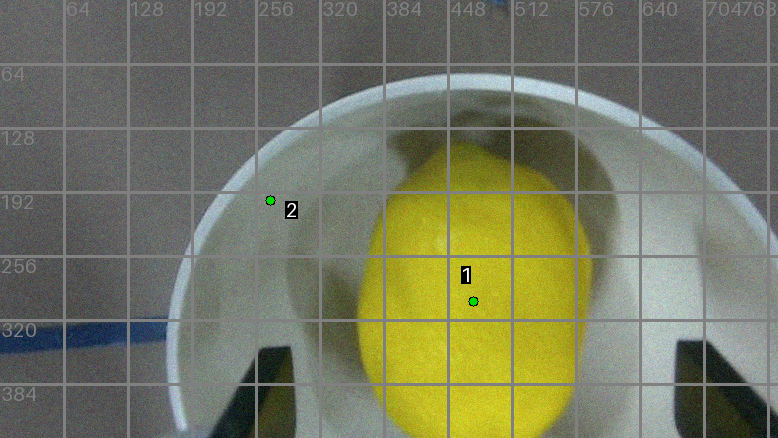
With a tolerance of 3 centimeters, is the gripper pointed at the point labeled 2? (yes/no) No.
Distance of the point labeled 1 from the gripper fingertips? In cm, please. 2 centimeters.
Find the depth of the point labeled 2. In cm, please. 16 centimeters.
